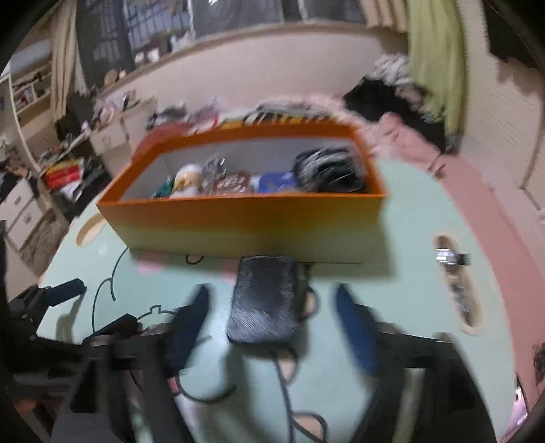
Which lies at a shorter distance from the camera: the point at (424, 133) or the point at (112, 234)?
=> the point at (112, 234)
Need depth of the point at (399, 95) from the camera. (Unit: inches)
=> ~30.5 inches
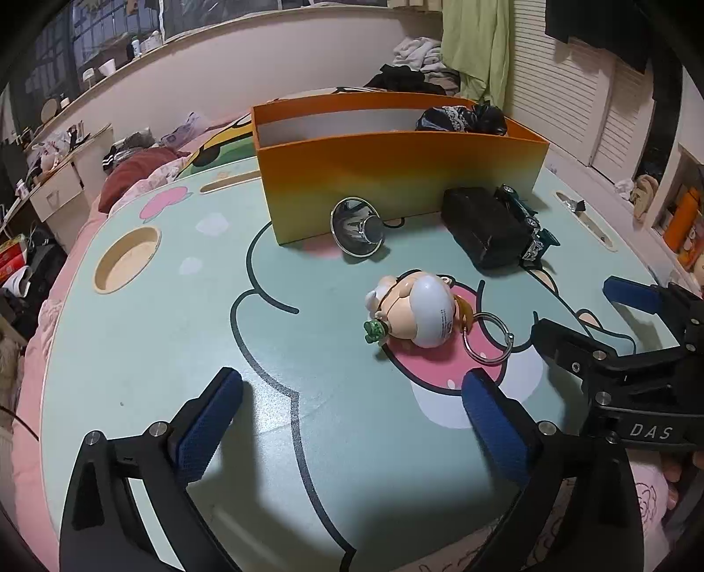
Which lies at a shorter distance from the camera: the point at (197, 297) or the point at (340, 79)?
=> the point at (197, 297)
Need depth of the point at (292, 328) from the camera. (Unit: inches)
=> ~5.2 inches
